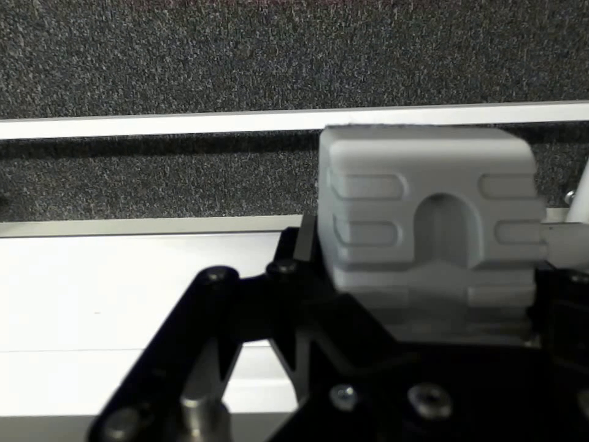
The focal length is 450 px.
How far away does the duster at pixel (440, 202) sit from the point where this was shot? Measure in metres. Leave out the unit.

0.134

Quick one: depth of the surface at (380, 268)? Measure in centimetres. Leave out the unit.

13.0

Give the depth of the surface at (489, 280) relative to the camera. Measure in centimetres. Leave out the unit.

13.2

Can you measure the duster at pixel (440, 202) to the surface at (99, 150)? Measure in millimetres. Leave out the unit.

879

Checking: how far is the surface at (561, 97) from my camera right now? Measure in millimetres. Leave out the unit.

814

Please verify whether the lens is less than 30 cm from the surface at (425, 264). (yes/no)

yes

